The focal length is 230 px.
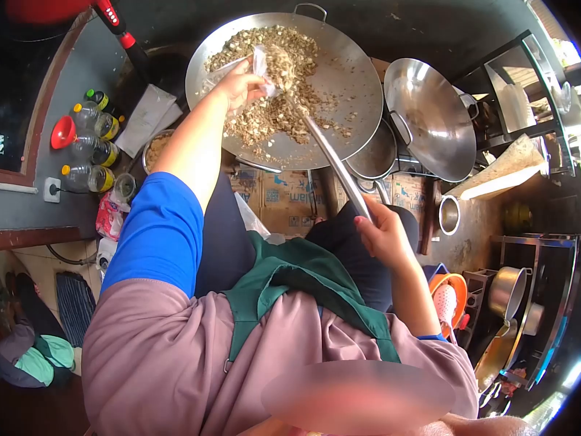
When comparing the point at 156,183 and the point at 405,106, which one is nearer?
the point at 156,183

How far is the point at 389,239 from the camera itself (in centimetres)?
32.4

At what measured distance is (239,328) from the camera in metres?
0.19

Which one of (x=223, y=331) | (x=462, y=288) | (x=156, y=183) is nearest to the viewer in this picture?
(x=223, y=331)

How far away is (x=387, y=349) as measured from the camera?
204 millimetres

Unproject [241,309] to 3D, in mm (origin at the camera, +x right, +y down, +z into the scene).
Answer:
(-50, 97, 218)

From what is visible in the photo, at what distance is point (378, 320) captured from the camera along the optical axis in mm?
260

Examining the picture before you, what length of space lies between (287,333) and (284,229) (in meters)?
0.67

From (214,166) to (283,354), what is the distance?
0.28 meters

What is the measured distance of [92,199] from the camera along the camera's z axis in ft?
2.06

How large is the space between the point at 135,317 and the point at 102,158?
2.634 ft

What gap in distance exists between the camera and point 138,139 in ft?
2.31

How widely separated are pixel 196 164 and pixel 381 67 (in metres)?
1.15

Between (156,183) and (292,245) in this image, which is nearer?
(156,183)

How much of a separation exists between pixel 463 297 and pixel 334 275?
93.1 centimetres

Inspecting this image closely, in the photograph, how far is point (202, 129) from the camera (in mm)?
305

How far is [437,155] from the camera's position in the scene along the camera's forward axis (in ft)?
2.73

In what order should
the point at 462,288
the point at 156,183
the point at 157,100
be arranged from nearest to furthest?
the point at 156,183
the point at 157,100
the point at 462,288

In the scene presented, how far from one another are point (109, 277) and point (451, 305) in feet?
3.80

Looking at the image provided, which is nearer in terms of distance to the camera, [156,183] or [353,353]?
[353,353]

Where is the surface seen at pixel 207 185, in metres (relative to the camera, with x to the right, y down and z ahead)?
(-0.123, -0.049, 0.316)

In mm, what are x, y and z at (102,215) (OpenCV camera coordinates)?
(-720, -9, 640)

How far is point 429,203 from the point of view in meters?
0.97
